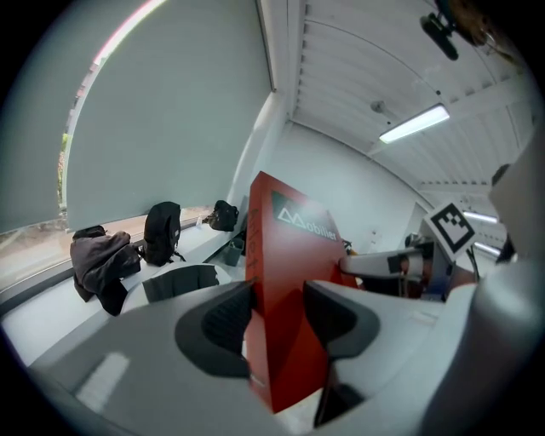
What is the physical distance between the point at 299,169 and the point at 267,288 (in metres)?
2.869

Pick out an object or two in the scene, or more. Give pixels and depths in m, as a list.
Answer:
- book (285,280): 0.100 m

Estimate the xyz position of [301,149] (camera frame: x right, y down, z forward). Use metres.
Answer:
(0.555, -1.515, 2.614)

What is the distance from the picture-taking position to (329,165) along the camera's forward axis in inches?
103.49

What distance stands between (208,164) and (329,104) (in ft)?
7.551

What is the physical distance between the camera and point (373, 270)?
5.22 inches

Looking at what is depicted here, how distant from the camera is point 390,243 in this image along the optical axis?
2786 millimetres

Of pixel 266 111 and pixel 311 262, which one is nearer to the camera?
pixel 311 262

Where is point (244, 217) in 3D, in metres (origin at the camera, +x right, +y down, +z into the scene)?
(-0.597, -0.005, 2.359)

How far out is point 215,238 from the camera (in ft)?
4.639

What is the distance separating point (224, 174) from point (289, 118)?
2.097 m

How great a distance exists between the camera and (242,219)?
2.235m

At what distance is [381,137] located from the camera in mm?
1505

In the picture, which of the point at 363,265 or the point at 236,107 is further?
the point at 236,107

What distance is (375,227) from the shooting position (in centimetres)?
275.2

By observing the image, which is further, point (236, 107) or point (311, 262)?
point (236, 107)

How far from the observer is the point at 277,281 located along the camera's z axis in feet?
0.319

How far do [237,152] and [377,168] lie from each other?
3.168 metres
